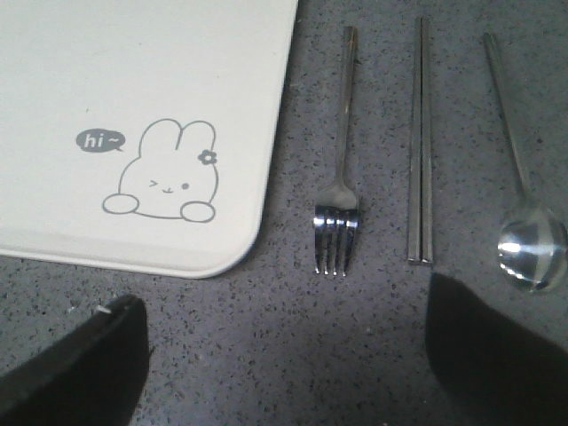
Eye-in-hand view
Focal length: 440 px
Which is further off, point column 90, row 405 or point column 278, row 155?
Point column 278, row 155, it's more distant.

Measure the straight-line distance from point column 54, row 213 to point column 564, row 393.
~26.4 cm

Give the 3D distance separating point column 278, row 155 and point column 90, row 405.
Approximately 20.3 cm.

What distance is point column 113, row 286 from the camera at?
Looks like 24.1 cm.

How far into the scene is point column 54, row 213, counting from the camera?
It's roughly 26.1 cm from the lens.

Point column 527, row 161 to point column 394, row 116, how far?
Best guess: 8.3 cm.

